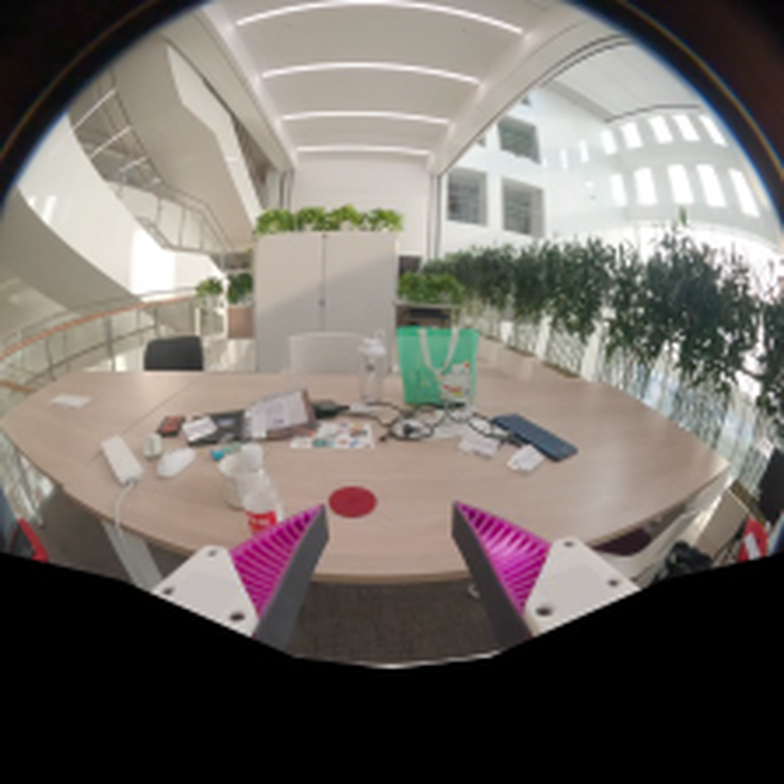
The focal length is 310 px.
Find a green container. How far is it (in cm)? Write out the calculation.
Location: (435, 365)
Edge pixels: (400, 365), (474, 365)
Size in the image = 474 - 400 = 74 px
Actual size ~ 23.3 cm
Depth = focal length * actual size / size in the image = 310 * 23.3 / 74 = 97.6 cm
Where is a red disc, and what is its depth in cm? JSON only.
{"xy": [348, 502], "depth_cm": 52.4}
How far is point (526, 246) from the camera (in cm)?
308.1
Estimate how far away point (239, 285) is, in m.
3.12
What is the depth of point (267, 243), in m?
2.74
